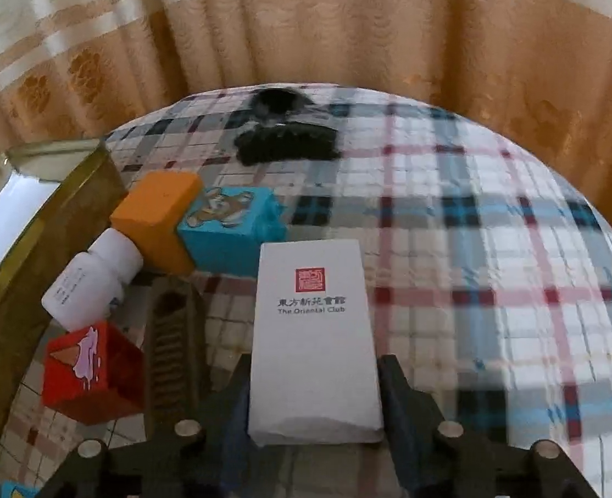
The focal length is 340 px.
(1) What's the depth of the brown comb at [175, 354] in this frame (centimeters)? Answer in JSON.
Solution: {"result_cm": 12.4}
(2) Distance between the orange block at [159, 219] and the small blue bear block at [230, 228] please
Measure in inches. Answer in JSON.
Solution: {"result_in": 1.4}
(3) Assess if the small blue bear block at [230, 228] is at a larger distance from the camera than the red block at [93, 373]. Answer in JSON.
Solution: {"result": true}
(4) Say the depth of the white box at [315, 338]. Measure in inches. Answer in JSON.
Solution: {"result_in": 4.2}
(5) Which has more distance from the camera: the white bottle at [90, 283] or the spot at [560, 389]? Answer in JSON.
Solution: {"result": "white bottle at [90, 283]"}
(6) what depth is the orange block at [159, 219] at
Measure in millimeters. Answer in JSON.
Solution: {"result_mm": 144}
